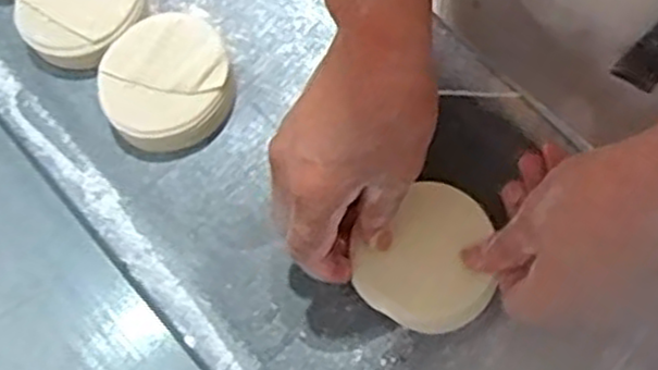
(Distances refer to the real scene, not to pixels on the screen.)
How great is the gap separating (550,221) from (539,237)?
0.016m

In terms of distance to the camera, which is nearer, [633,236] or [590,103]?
[633,236]

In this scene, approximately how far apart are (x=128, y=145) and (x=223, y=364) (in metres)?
0.159

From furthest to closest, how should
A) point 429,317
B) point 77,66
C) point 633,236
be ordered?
point 77,66 > point 429,317 > point 633,236

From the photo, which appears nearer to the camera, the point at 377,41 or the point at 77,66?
the point at 377,41

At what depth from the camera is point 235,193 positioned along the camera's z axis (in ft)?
1.772

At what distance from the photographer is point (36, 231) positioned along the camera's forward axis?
574mm

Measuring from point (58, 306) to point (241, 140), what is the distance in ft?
0.521

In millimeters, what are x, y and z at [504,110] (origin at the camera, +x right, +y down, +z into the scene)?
(122, -51, 534)

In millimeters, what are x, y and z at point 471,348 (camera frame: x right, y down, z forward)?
(89, 100, 490)

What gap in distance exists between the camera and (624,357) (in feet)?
1.568

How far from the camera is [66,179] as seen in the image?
0.557 meters

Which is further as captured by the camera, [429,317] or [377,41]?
[429,317]

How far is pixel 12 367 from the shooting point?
54.7 cm

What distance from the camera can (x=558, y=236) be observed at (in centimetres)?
39.4

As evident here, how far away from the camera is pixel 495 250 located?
0.455 metres

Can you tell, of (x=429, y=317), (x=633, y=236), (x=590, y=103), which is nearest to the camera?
(x=633, y=236)

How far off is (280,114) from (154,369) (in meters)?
0.182

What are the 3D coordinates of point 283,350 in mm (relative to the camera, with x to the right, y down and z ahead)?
(-26, 101, 507)

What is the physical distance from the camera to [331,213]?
1.395ft

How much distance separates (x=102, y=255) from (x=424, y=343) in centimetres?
22.5

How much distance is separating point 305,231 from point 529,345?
0.540ft

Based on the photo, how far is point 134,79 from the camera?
1.786 ft
